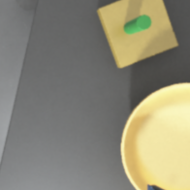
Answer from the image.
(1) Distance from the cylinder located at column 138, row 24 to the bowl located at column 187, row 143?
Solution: That's roughly 221 millimeters.
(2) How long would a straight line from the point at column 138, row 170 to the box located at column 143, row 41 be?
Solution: That's roughly 193 millimeters.
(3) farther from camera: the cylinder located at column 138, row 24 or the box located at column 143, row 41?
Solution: The box is the farther one.
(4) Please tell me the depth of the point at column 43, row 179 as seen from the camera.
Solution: Estimated at 478 millimeters.
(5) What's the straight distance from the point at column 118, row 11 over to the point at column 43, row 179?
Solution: Close to 284 millimeters.
